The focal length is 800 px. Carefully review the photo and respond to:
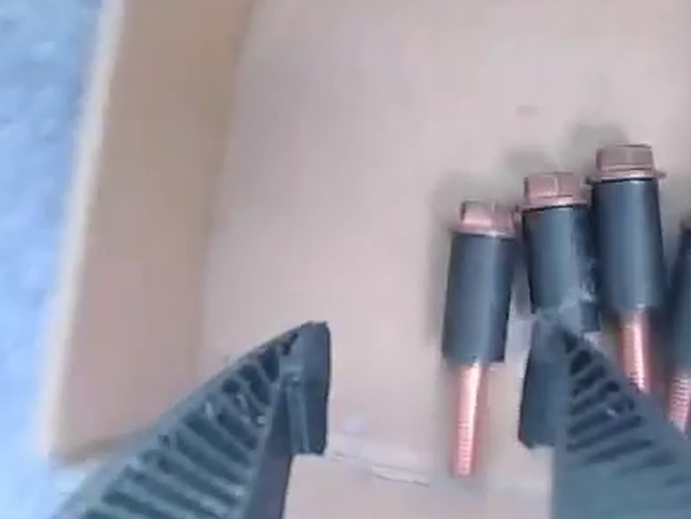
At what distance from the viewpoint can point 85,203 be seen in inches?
8.01

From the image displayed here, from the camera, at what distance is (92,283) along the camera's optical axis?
0.211 m

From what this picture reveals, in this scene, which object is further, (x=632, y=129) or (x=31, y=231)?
(x=31, y=231)

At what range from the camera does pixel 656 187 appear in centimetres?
21.2

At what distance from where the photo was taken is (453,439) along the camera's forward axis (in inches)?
9.08

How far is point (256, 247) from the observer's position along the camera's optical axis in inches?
10.16

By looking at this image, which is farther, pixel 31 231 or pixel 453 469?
pixel 31 231

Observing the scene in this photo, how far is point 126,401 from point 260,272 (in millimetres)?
54

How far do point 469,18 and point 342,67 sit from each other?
0.043 meters

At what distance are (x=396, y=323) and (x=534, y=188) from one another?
0.058m

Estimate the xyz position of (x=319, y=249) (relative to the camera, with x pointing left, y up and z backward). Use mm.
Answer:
(8, 3, -252)

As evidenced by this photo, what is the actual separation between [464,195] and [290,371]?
0.131 m

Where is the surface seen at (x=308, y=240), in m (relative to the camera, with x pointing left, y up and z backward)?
(0.011, 0.006, -0.253)

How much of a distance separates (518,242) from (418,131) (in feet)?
0.155

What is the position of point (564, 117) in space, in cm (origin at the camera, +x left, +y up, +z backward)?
(-6.4, 4.2, -23.1)

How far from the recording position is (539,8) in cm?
23.4

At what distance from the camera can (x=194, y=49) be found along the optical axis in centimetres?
23.5

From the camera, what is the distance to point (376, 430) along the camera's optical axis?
0.796 feet

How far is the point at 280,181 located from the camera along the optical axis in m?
0.257

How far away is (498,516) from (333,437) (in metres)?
0.053
